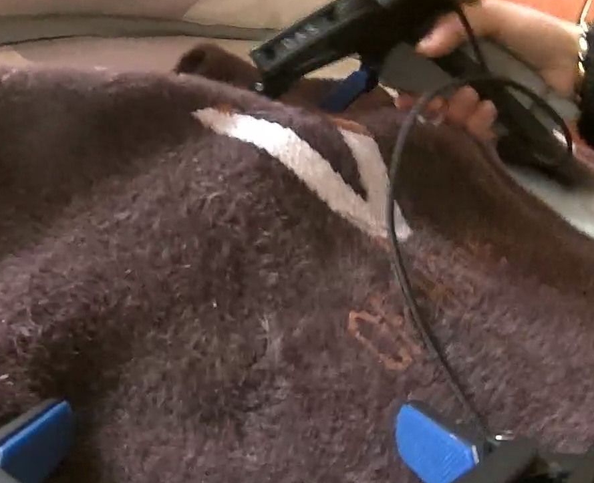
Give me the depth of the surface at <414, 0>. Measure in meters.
Somewhere near 0.261 meters.

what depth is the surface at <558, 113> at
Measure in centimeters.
Depth: 29.5 centimeters.

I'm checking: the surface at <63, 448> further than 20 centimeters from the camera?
No.

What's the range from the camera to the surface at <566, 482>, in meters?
Looks like 0.074 meters.

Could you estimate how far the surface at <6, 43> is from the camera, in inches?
Close to 13.9 inches.

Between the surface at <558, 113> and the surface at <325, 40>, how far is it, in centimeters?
Approximately 16.1 centimeters.

